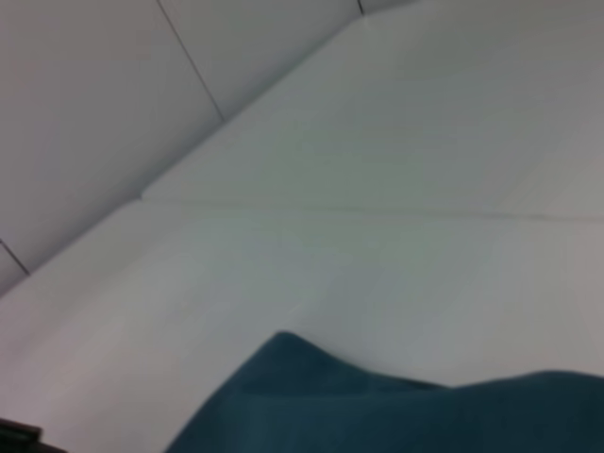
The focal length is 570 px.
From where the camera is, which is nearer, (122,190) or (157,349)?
(157,349)

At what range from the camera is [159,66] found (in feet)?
2.863

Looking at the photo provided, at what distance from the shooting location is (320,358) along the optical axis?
14.50 inches

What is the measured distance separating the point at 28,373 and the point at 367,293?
1.093ft

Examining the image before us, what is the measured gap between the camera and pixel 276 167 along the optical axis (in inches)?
26.68

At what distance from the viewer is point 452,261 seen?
39.1 cm

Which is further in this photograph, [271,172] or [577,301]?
[271,172]

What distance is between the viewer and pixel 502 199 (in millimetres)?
426

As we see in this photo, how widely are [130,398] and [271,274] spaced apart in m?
0.144

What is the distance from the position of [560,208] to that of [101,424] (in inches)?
13.94

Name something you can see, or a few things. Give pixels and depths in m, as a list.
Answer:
- shirt (377, 416): 0.305 m

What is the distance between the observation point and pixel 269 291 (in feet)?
1.510

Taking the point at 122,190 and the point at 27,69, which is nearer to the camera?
the point at 27,69

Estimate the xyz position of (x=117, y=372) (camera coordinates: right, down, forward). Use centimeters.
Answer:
(-15.2, 11.5, 46.3)

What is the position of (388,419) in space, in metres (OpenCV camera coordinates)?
(0.043, 0.100, 0.301)

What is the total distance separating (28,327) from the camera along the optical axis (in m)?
0.612

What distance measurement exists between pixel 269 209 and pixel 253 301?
0.507 ft

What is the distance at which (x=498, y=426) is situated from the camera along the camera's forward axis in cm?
27.4
